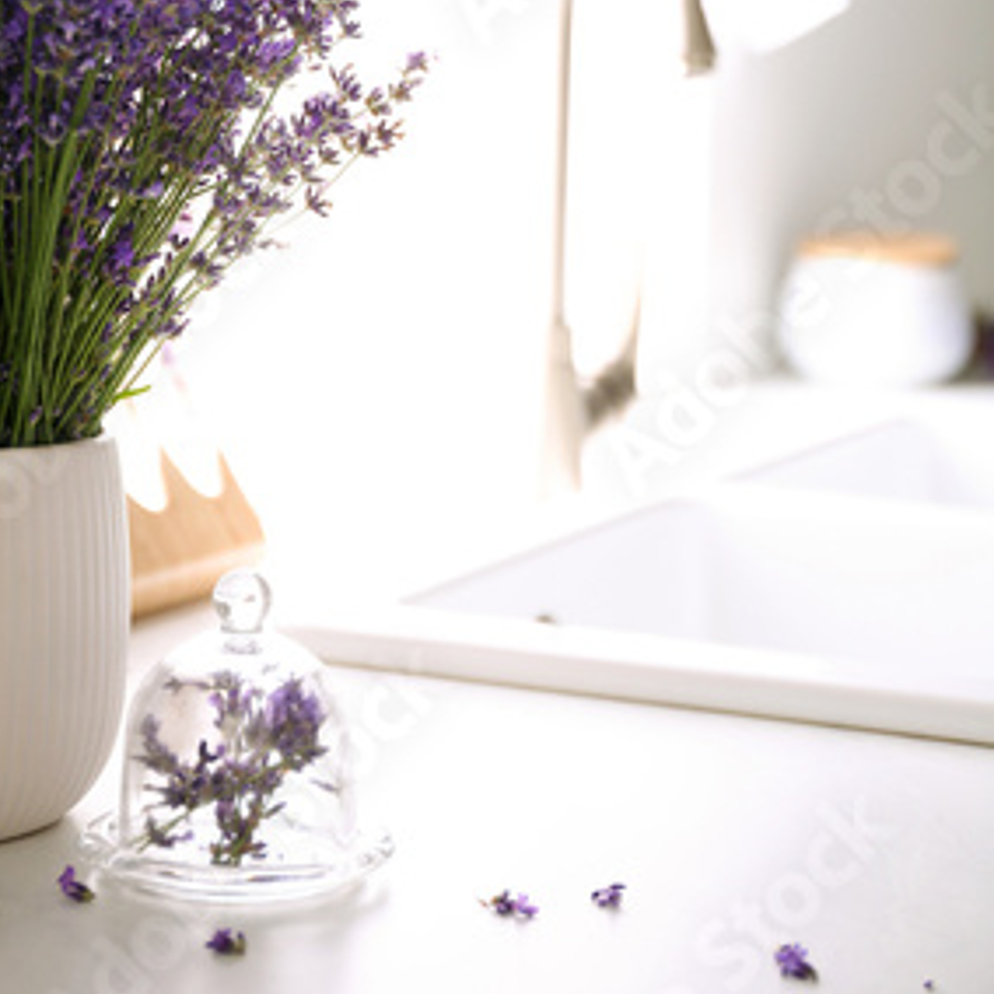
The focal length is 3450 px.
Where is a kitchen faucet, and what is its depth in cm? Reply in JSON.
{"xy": [621, 369], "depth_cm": 197.4}
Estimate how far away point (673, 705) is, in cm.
154.8
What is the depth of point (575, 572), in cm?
187.3
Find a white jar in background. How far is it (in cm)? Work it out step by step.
Position in the image: (876, 309)
Edges: (778, 306), (971, 313)
Span in pixels = sqrt((971 - 778)^2 + (313 - 306)^2) = 193 px
Physical span ≈ 14.5 cm
Depth = focal length * physical span / span in pixels = 3450 * 14.5 / 193 = 259.2 cm
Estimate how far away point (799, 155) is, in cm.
272.0
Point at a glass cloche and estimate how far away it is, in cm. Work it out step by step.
Position in the image: (236, 771)
Edges: (236, 901), (239, 572)
Span in pixels = sqrt((239 - 236)^2 + (901 - 572)^2) = 329 px
Physical span ≈ 12.9 cm
Depth = focal length * physical span / span in pixels = 3450 * 12.9 / 329 = 135.3 cm
